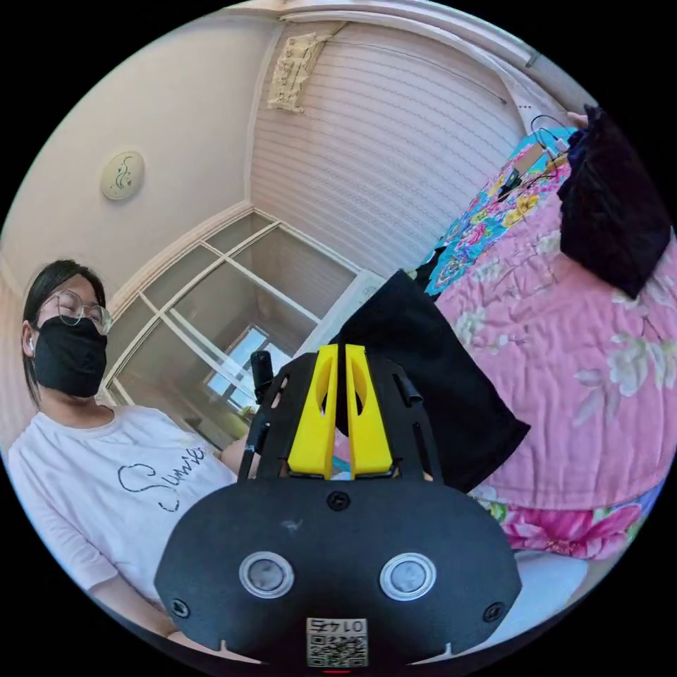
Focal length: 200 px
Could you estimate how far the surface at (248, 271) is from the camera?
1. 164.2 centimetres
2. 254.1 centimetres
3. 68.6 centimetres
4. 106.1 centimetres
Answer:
2.
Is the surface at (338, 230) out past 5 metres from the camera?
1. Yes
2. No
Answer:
2.
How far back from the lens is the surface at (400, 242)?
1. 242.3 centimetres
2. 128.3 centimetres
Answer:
1.
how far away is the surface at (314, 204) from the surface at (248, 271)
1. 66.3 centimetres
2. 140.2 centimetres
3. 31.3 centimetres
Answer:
2.
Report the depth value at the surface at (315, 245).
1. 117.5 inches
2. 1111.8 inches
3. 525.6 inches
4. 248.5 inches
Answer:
1.
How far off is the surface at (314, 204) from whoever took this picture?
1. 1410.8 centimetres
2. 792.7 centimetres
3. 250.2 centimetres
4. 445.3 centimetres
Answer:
3.
